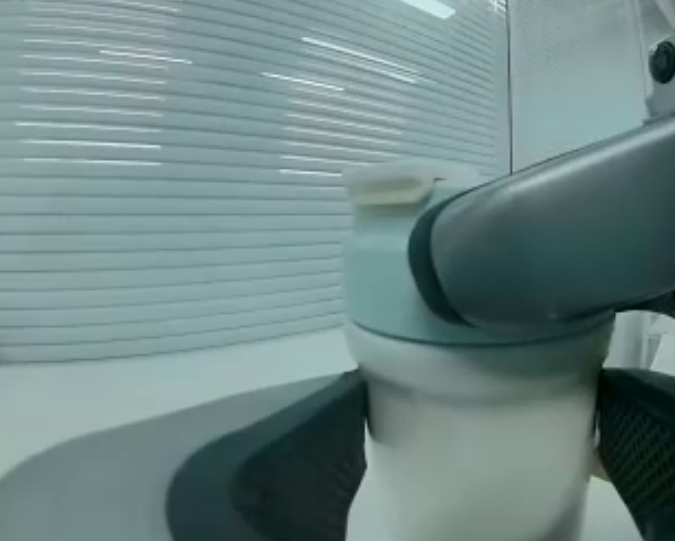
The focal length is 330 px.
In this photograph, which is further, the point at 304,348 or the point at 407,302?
the point at 304,348

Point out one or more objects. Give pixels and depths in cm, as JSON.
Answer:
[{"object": "blinds", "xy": [212, 100], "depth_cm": 45.8}]

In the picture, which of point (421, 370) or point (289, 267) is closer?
point (421, 370)

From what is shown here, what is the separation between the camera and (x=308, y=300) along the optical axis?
55.4cm

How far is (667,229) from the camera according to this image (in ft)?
0.134

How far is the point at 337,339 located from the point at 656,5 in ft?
8.599

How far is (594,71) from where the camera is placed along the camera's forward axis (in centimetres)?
77.6

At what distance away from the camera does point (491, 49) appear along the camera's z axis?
0.609 meters

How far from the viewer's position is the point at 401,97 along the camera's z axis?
0.555 meters

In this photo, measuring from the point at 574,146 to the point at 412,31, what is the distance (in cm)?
63.3

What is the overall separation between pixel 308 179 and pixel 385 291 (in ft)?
1.564

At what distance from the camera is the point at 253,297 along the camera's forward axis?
52.3 centimetres

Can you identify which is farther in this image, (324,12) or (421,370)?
(324,12)

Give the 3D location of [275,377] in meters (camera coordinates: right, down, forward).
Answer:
(-0.088, 0.145, 0.483)

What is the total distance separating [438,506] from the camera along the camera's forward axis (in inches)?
3.24

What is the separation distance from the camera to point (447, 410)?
71mm

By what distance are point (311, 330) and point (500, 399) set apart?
0.511 meters

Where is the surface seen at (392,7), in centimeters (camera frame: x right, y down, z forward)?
(6.4, -49.1, 51.5)
